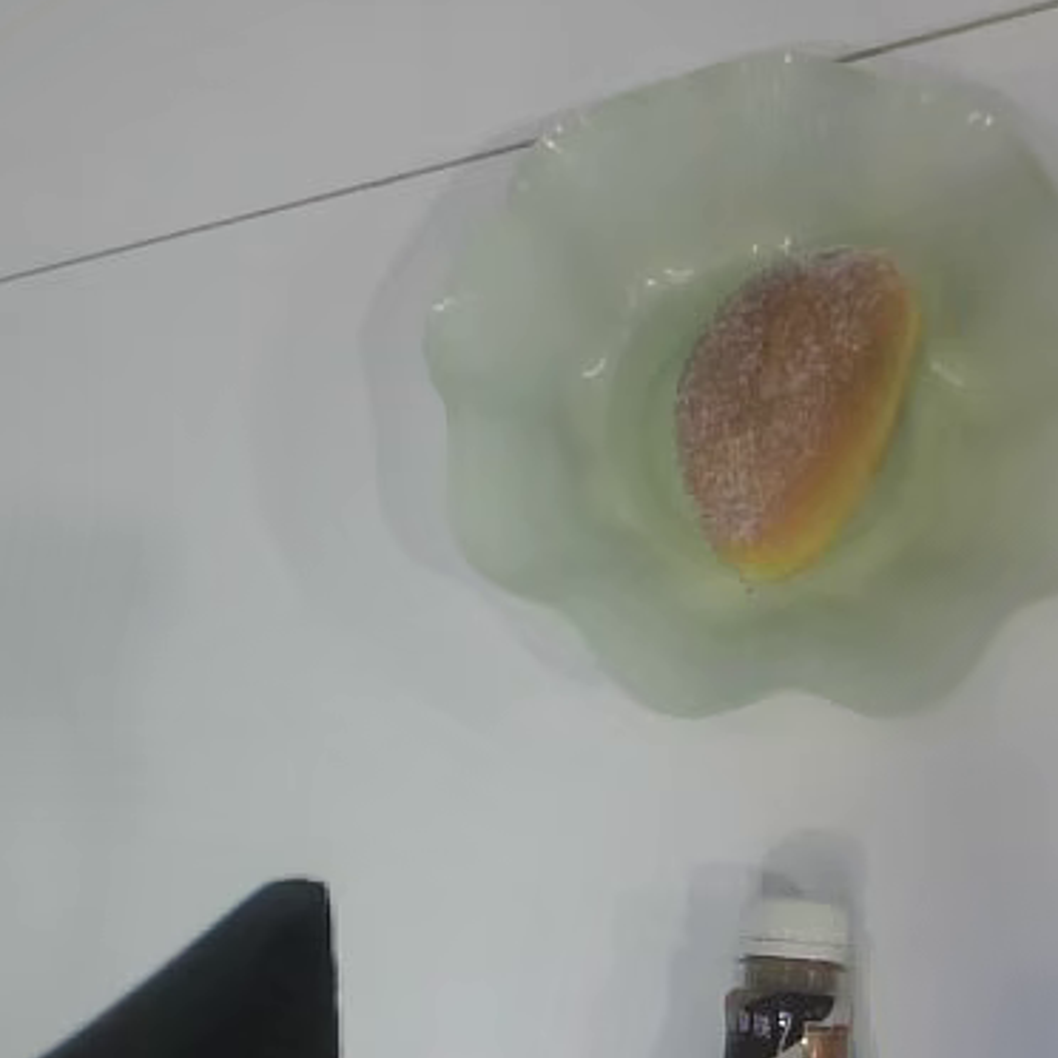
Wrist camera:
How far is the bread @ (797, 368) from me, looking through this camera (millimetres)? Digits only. 413
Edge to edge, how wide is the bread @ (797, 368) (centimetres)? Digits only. 6.7
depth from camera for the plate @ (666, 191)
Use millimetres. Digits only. 465
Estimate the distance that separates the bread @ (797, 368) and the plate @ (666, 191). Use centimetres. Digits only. 9.4
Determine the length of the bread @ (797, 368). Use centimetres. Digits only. 10.4
